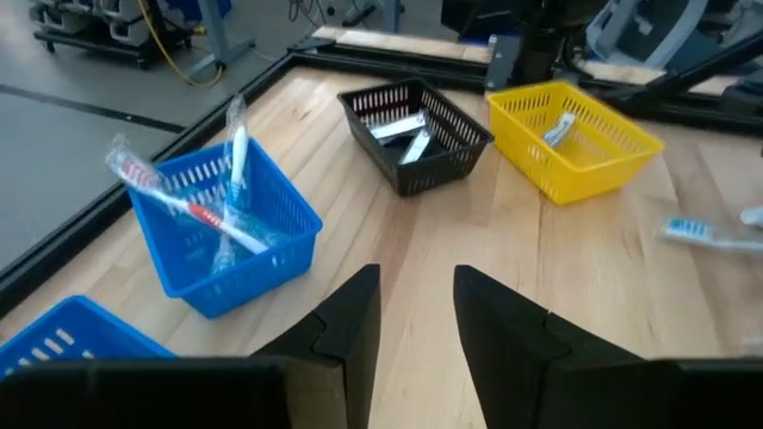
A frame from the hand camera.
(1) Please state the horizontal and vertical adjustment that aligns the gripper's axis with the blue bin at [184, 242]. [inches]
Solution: 7.3 left, 3.1 down
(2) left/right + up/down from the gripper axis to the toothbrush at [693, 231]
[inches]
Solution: 10.6 right, 2.9 down
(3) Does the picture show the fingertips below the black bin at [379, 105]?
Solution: Yes
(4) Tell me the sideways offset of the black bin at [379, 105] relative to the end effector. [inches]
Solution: 0.7 left
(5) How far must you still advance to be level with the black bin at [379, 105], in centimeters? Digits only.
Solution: 39.6
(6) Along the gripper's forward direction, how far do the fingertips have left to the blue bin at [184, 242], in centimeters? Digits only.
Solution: 21.2
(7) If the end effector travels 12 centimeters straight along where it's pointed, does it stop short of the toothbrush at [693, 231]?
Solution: Yes
